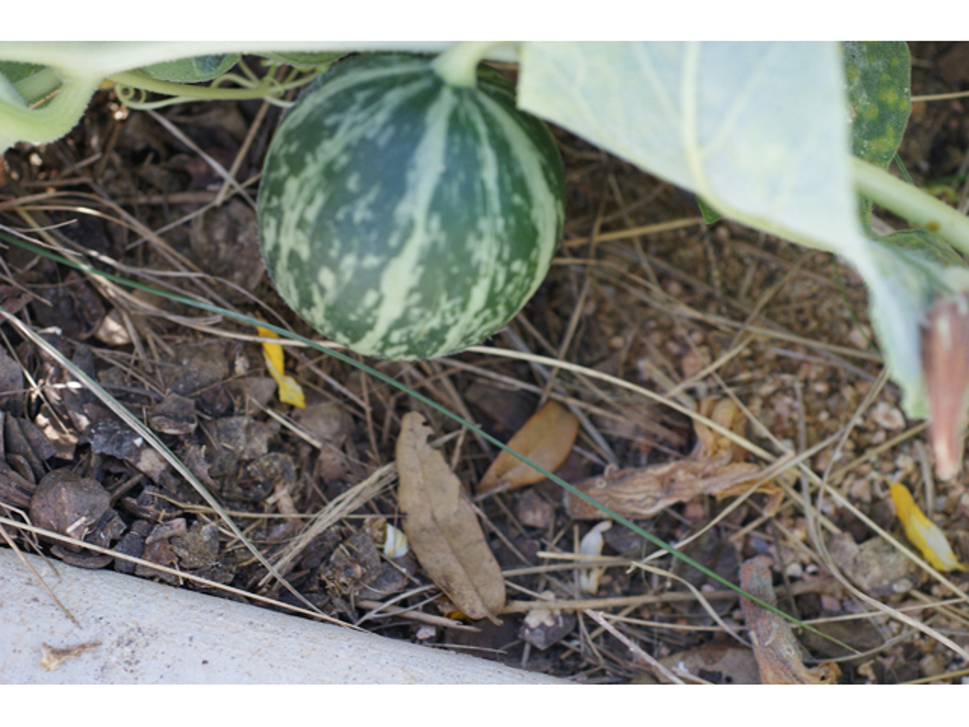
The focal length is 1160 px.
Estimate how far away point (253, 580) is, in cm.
32.9
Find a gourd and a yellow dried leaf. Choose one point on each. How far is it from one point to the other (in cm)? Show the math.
Gourd: at (408, 206), depth ≈ 27.6 cm
Yellow dried leaf: at (535, 447), depth ≈ 37.0 cm
Difference in the image plane ≈ 7.3 cm
Depth difference = 37.0 - 27.6 = 9.4 cm
Total distance = √(difference in the image plane² + depth difference²) = √(7.3² + 9.4²) = 11.9 cm
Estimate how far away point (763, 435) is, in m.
0.376
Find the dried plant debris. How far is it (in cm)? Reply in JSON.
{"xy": [676, 474], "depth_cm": 36.4}
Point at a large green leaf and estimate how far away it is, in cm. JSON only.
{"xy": [739, 149], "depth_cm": 23.6}
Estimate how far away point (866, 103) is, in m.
0.315
